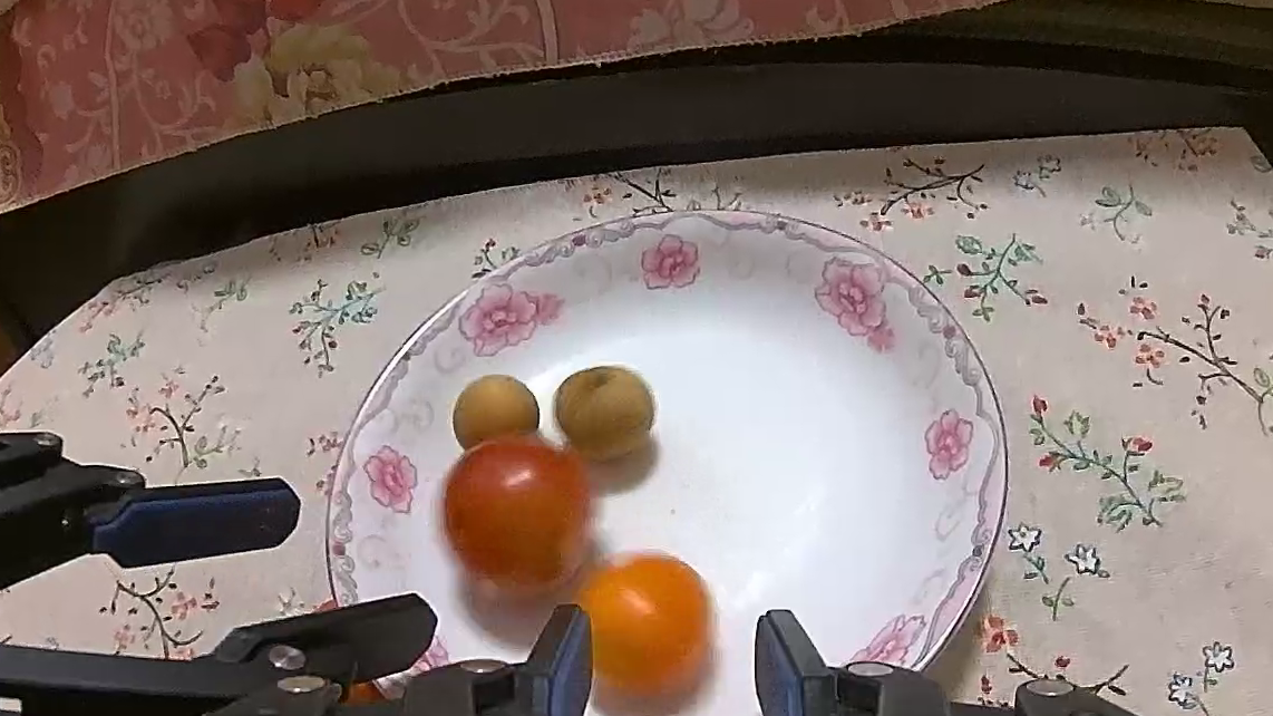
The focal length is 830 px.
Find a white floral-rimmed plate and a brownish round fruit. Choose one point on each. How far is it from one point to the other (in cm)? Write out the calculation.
White floral-rimmed plate: at (825, 468), depth ≈ 23.0 cm
Brownish round fruit: at (602, 403), depth ≈ 23.2 cm
Gap in the image plane ≈ 6.5 cm
Depth gap = 23.2 - 23.0 = 0.2 cm
Straight-line distance = sqrt(gap in the image plane^2 + depth gap^2) = sqrt(6.5^2 + 0.2^2) = 6.5 cm
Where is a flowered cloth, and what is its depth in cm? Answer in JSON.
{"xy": [1227, 549], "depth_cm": 19.5}
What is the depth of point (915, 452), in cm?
21.9
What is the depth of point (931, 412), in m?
0.218
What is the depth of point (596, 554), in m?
0.229
